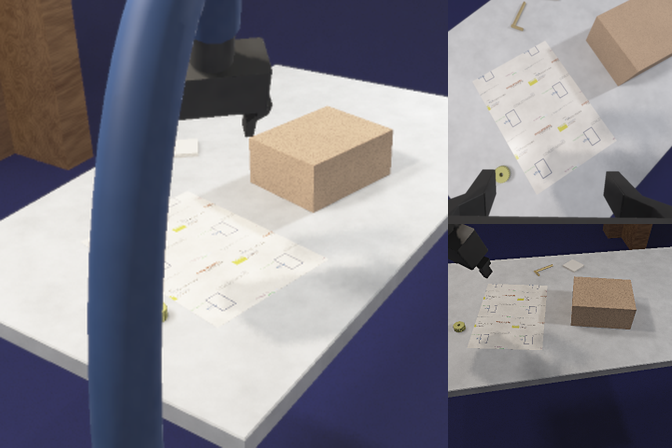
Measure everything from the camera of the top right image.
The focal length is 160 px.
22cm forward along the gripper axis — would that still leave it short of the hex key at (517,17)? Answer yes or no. yes
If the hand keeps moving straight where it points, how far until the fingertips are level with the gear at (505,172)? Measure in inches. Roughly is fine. 7in
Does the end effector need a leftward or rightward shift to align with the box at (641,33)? right
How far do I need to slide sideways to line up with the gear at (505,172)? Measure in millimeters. 77mm to the left
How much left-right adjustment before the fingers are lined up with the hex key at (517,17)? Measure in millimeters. 62mm to the left
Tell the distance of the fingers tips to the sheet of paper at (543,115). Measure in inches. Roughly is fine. 10in
